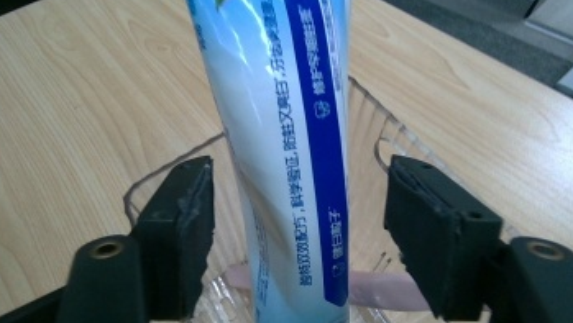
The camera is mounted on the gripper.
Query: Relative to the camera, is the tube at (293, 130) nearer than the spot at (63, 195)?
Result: yes
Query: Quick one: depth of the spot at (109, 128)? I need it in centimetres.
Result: 26.7 cm
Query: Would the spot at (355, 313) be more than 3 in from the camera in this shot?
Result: yes
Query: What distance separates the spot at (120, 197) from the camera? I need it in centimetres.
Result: 23.3 cm
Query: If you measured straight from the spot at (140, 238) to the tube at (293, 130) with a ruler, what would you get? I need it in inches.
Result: 1.9 in
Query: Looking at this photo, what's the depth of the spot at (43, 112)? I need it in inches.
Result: 11.0 in
